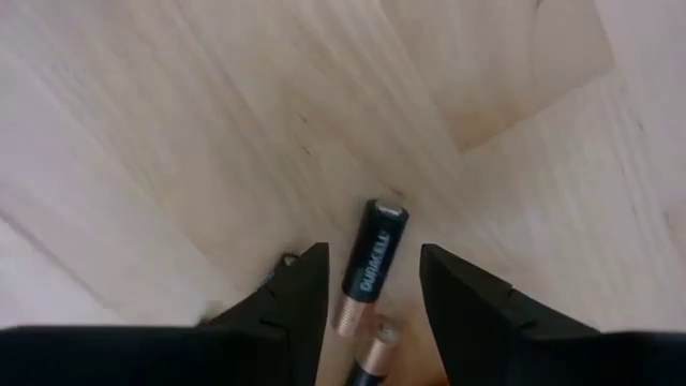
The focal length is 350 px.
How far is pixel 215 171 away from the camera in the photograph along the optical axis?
110mm

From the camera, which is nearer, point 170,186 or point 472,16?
point 472,16

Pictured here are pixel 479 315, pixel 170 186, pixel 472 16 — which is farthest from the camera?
pixel 170 186

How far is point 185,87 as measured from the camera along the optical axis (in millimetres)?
101

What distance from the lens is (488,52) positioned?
9.5 cm

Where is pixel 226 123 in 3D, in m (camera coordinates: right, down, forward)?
(-0.036, -0.022, 0.105)

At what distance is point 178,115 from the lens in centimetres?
10.4

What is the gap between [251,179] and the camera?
11.1cm

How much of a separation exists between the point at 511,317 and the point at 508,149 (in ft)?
0.20

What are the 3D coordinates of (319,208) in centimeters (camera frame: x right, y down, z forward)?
(-0.8, 0.4, 11.4)

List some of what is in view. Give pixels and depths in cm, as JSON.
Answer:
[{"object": "dark battery", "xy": [371, 264], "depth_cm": 11.1}]

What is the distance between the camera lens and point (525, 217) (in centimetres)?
11.3

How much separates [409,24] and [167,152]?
0.08 metres

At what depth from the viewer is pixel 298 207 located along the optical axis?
11.4 cm

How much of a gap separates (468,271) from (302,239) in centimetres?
5.7

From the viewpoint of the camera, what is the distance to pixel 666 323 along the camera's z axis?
0.416ft

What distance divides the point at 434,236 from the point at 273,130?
63mm

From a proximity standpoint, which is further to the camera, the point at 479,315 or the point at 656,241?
the point at 656,241
